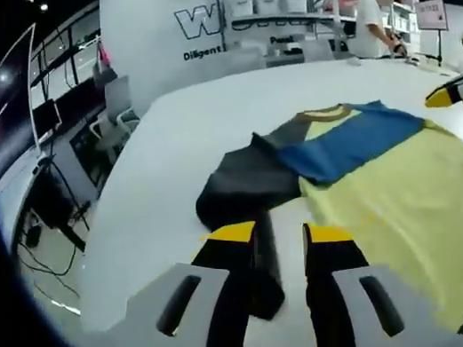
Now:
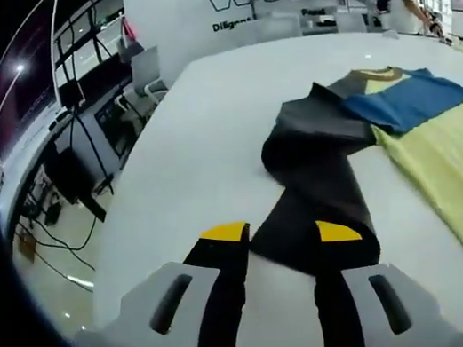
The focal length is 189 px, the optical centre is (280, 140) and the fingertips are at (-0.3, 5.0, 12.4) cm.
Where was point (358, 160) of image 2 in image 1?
[279, 213]
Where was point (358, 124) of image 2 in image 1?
[285, 177]
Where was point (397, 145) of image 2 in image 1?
[318, 198]
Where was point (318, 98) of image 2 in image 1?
[257, 148]
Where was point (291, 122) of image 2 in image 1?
[219, 182]
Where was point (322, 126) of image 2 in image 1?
[247, 184]
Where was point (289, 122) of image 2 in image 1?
[217, 181]
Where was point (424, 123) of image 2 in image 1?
[359, 168]
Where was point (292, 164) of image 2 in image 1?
[223, 218]
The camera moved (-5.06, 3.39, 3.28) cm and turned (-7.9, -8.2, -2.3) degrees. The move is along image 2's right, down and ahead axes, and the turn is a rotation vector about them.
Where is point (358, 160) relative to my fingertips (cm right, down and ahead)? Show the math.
Match in image 1: (279, 213)
Lens distortion: too large to triangulate
Depth by eye: about 17.3 cm
Right of the camera: about 7.7 cm
Down from the camera: about 1.9 cm
Offset = (right, down, depth) - fingertips = (7.7, 1.9, 17.3) - (-0.3, 5.0, 12.4) = (8.0, -3.1, 4.9) cm
Between the fingers? no
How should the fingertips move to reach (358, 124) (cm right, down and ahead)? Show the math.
Match in image 1: (285, 177)
Lens distortion: too large to triangulate
Depth by eye: about 20.0 cm
Right of the camera: about 8.9 cm
Down from the camera: about -1.8 cm
Offset = (right, down, depth) - fingertips = (8.9, -1.8, 20.0) - (-0.3, 5.0, 12.4) = (9.2, -6.8, 7.6) cm
Between the fingers? no
